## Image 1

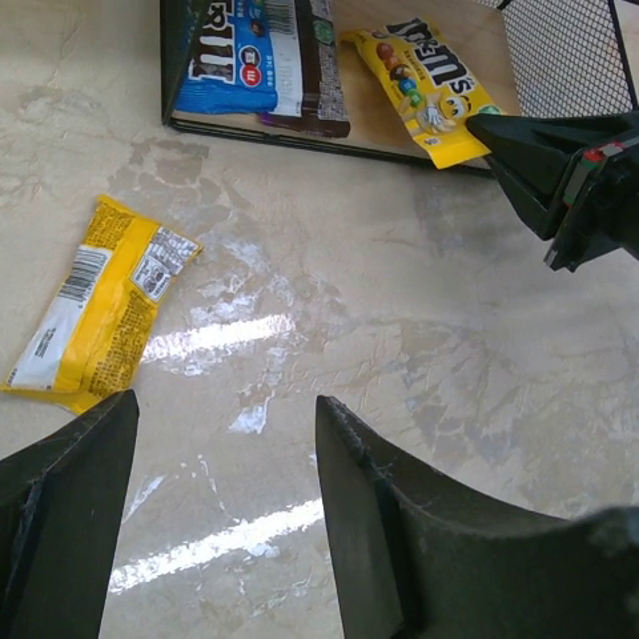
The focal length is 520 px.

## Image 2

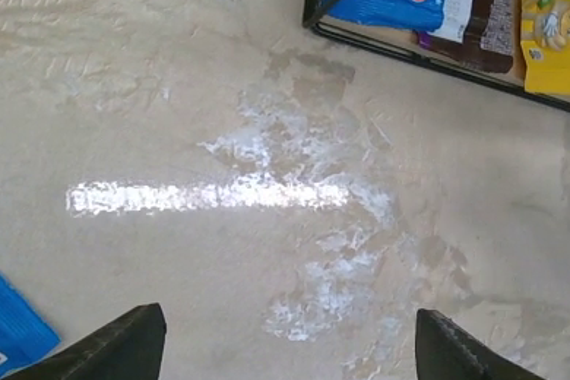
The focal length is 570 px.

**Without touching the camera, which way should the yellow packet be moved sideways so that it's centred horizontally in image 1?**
Right

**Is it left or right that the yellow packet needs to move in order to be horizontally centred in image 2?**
Left

